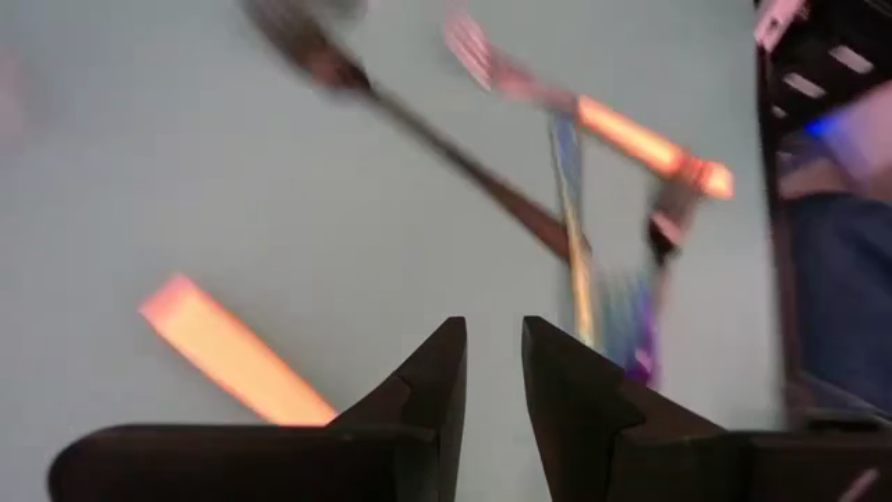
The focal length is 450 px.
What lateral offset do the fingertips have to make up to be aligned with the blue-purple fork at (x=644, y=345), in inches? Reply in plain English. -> Roughly 3.5 inches right for the blue-purple fork at (x=644, y=345).
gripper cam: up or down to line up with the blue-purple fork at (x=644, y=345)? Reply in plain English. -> Down in the wrist-cam view.
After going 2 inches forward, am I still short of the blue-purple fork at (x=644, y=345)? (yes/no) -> yes
